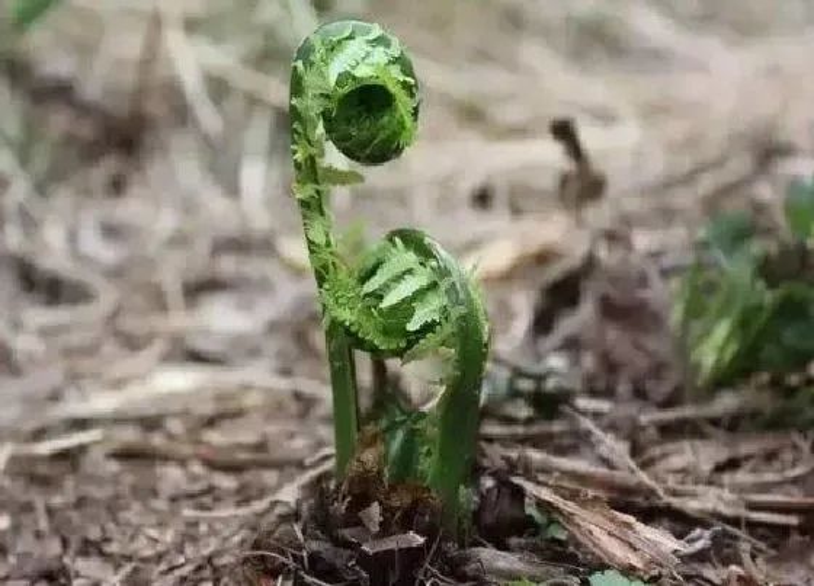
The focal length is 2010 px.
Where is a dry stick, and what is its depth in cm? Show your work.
Pixel: (651, 483)
Edges: (566, 412), (768, 551)
Size in pixels = √((768 − 566)² + (551 − 412)²) = 245 px
Real size ≈ 6.7 cm
Depth = focal length × real size ÷ size in pixels = 2010 × 6.7 ÷ 245 = 55.0 cm
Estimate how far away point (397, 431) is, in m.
0.492
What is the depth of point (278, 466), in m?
0.593
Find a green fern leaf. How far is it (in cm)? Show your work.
Pixel: (407, 288)
Edges: (380, 304), (432, 274)
Size in pixels = √((432 − 380)² + (304 − 274)²) = 60 px
Real size ≈ 1.4 cm
Depth = focal length × real size ÷ size in pixels = 2010 × 1.4 ÷ 60 = 46.9 cm
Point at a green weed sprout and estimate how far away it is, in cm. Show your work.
Pixel: (394, 269)
Edges: (329, 25), (446, 518)
Size in pixels = √((446 − 329)² + (518 − 25)²) = 507 px
Real size ≈ 11.7 cm
Depth = focal length × real size ÷ size in pixels = 2010 × 11.7 ÷ 507 = 46.4 cm
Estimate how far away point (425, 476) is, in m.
0.480
